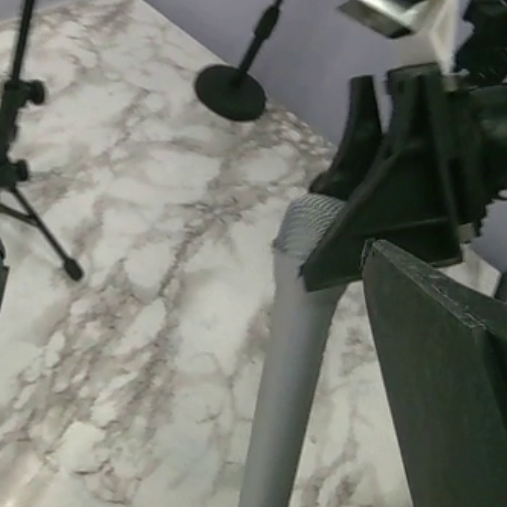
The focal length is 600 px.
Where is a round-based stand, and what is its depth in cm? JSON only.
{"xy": [235, 96], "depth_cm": 85.1}
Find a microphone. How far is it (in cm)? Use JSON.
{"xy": [303, 313], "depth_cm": 31.9}
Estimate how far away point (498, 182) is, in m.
0.323
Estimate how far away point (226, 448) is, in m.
0.509
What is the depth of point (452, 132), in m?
0.303
